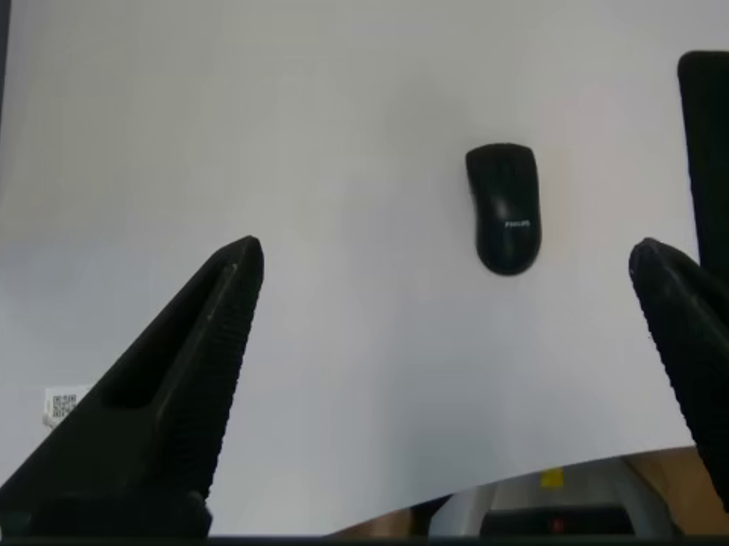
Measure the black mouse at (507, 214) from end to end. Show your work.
Actual span ≈ 10.7 cm
Endpoints: (498, 145), (515, 274)
Apparent span = sqrt((515 - 498)^2 + (274 - 145)^2) = 130 px
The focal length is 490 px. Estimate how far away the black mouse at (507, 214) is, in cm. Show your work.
Distance = focal length * actual span / apparent span = 490 * 10.7 / 130 = 40.3 cm
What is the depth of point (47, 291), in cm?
37.7
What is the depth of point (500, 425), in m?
0.397
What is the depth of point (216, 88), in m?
0.416
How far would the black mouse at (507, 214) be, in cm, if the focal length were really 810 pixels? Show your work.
Distance = focal length * actual span / apparent span = 810 * 10.7 / 130 = 66.7 cm
